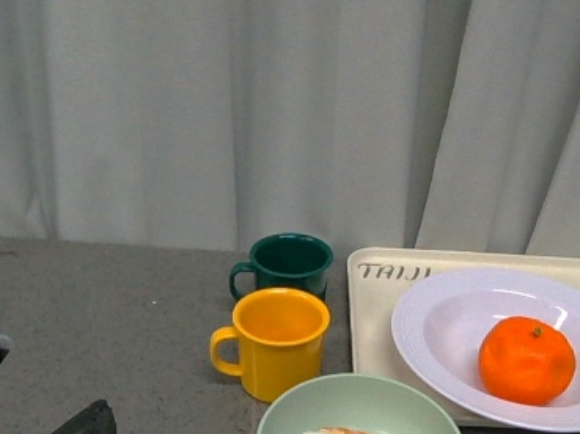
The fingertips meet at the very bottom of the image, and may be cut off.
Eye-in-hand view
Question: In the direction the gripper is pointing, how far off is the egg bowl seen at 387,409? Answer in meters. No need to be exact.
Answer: 0.28 m or so.

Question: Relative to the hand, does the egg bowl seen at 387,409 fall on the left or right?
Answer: Right, no doubt.

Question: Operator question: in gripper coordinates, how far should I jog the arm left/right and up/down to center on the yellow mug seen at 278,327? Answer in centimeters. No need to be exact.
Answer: It's 4 cm to the left and 21 cm down.

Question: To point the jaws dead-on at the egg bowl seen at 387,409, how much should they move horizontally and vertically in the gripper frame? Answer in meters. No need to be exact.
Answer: In gripper coordinates, pointing the fingers straight at the egg bowl seen at 387,409 calls for a shift of 0.04 m to the right and 0.23 m down.

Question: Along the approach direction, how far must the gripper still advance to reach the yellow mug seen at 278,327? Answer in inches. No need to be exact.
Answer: 15 in in the pointing direction.

